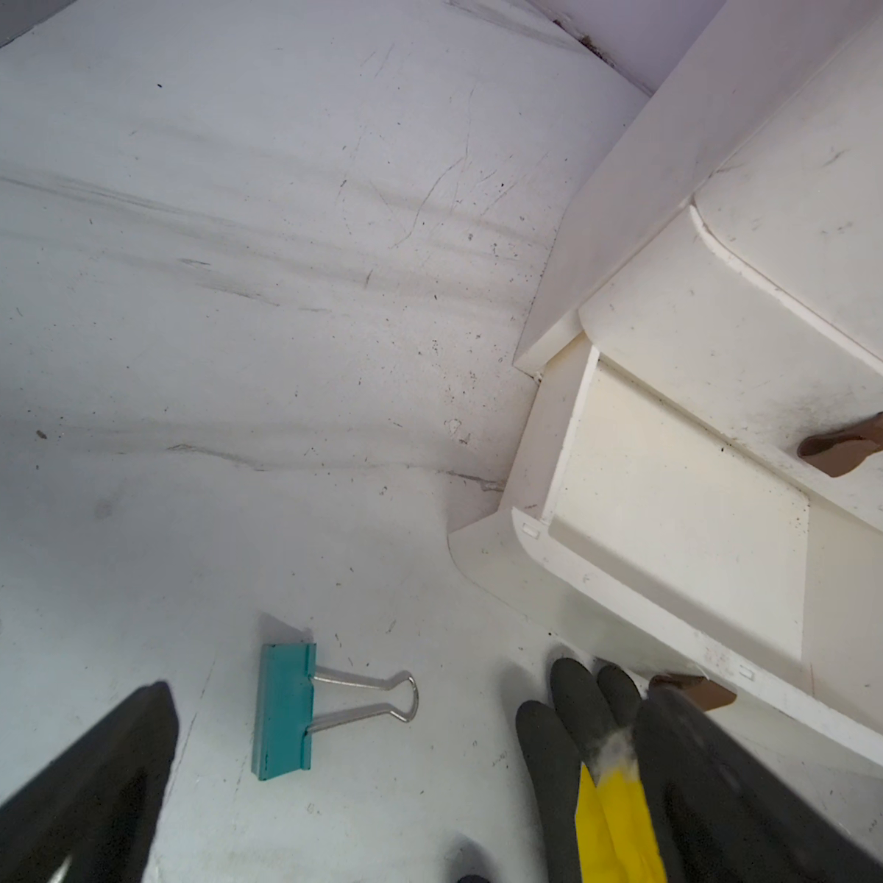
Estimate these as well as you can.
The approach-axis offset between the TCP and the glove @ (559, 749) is 0.085 m.
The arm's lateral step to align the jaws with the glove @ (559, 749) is 0.069 m to the right.
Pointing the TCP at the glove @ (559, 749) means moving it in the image down.
